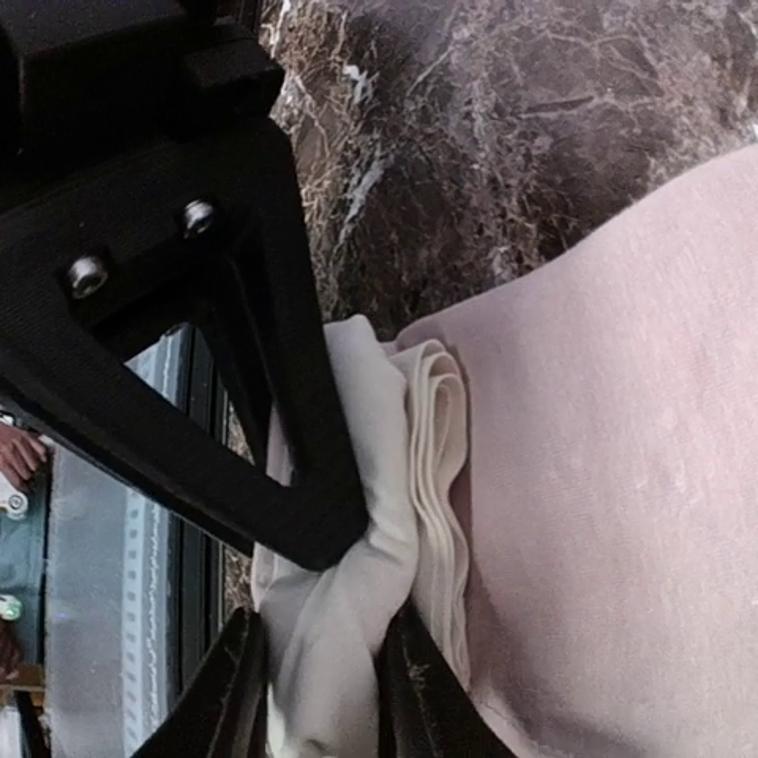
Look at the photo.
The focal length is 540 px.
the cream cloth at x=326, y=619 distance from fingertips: 19 millimetres
